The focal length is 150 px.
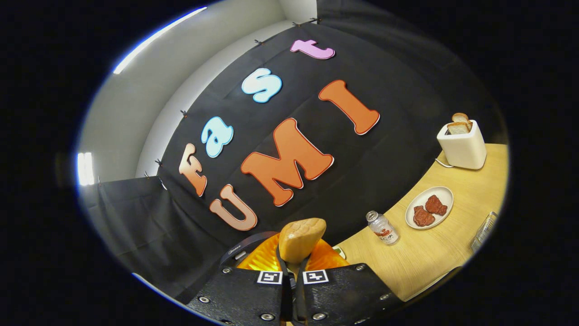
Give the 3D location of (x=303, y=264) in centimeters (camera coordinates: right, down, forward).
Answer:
(0.9, 7.9, 8.0)

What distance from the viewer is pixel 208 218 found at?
2.564 feet

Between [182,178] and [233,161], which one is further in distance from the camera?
[182,178]

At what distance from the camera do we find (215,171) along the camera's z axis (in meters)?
0.709

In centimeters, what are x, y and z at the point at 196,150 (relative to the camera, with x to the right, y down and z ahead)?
(-56.5, -10.9, 73.2)

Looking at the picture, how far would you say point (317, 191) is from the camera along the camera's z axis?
0.611 m

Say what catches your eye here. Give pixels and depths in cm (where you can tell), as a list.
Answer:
- small bottle (382, 227): 32.9 cm
- white plate (441, 194)
- wooden spoon (301, 239): 8.6 cm
- clear container (484, 230)
- white toaster (462, 145)

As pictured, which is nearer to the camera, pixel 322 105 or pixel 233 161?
pixel 322 105

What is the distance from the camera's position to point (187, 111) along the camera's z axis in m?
0.747

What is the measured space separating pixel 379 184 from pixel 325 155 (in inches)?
11.40

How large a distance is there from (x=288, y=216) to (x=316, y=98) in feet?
2.059

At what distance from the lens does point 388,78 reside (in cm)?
47.0

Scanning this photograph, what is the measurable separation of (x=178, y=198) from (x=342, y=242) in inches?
43.90

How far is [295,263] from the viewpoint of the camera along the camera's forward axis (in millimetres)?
87

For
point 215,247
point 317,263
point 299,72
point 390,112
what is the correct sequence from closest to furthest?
1. point 317,263
2. point 390,112
3. point 299,72
4. point 215,247

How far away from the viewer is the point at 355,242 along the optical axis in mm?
528

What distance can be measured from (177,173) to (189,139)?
0.301 m

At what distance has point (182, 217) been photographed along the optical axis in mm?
751
